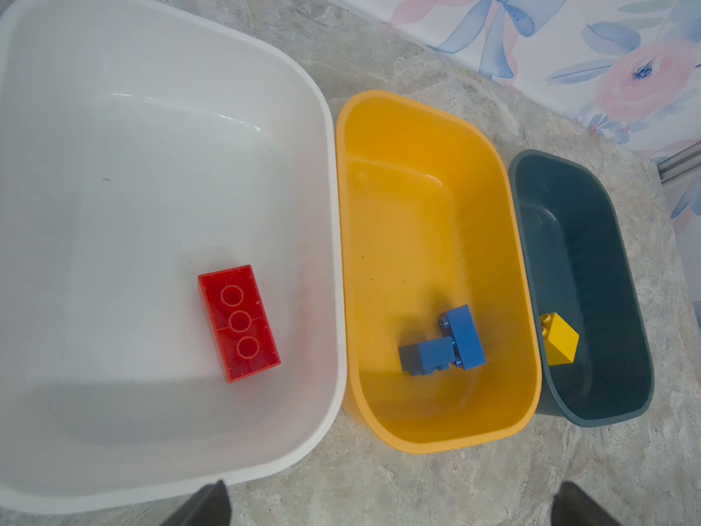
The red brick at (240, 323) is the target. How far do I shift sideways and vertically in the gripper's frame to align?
left: 9.1 cm, then down: 2.6 cm
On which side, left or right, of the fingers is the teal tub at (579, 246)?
right
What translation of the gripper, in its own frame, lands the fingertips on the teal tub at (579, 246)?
right: 23.0 cm, then down: 5.2 cm, then forward: 34.0 cm
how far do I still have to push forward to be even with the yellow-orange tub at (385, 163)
28.9 cm
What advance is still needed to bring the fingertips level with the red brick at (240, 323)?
13.4 cm
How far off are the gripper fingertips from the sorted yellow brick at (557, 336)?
30.7 cm
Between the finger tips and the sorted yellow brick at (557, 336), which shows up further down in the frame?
the finger tips
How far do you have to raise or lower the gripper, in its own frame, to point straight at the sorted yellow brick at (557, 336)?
down: 10.2 cm
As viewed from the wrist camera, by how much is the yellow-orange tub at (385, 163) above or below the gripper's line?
up: 4.2 cm
